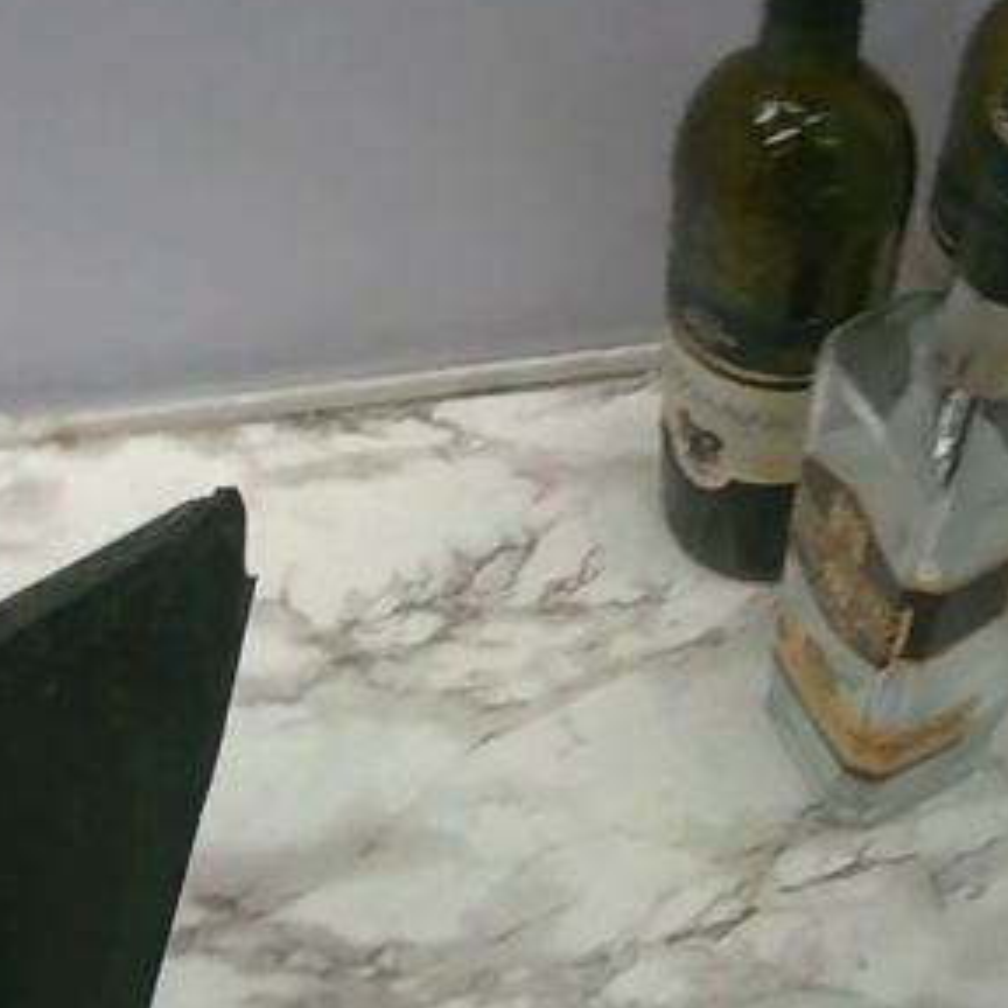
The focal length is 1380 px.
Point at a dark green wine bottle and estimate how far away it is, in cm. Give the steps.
Location: (796, 141)
Edges: (672, 173), (913, 187)
Apparent size = √((913 - 672)² + (187 - 173)²) = 241 px
Actual size ≈ 7.2 cm
Distance from the camera = focal length · actual size / apparent size = 1380 · 7.2 / 241 = 41.2 cm
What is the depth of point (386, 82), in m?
0.493
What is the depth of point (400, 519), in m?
0.540
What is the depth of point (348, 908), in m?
0.438
